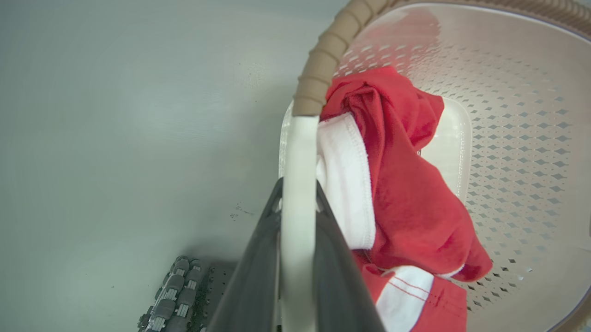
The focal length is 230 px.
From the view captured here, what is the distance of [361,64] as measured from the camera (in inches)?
5.70

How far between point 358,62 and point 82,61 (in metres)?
0.337

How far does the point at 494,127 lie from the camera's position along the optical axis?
23.0 centimetres

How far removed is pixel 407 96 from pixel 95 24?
36.5 centimetres

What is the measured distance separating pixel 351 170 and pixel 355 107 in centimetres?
4.2

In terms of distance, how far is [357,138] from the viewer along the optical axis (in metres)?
0.131

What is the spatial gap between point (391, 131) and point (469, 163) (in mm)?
192

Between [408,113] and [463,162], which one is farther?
[463,162]

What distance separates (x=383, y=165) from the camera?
0.139 m

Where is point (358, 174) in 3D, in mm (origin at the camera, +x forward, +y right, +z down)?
(130, 36, -1)

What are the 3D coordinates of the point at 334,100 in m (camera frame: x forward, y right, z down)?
(0.143, 0.025, -0.049)

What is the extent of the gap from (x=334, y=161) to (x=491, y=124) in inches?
8.47

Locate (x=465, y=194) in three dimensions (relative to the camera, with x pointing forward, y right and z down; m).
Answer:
(0.262, 0.202, 0.021)

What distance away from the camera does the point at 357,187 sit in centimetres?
13.1

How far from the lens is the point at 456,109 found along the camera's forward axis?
0.242 metres

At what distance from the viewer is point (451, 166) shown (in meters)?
0.265

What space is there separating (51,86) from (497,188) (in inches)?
21.31

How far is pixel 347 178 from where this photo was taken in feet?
0.428

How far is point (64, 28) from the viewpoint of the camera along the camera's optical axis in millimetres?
249
